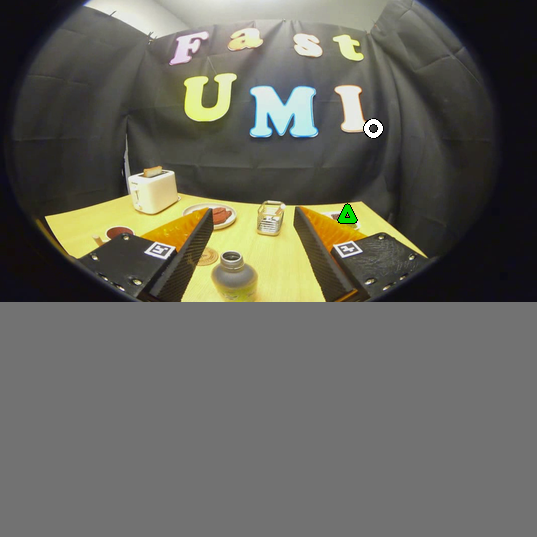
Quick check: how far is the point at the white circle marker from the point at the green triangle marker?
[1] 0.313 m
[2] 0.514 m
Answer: 2
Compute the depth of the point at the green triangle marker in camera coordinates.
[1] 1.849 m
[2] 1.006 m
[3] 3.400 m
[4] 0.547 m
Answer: 4
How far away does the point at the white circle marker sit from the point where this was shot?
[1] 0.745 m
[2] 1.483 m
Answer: 1
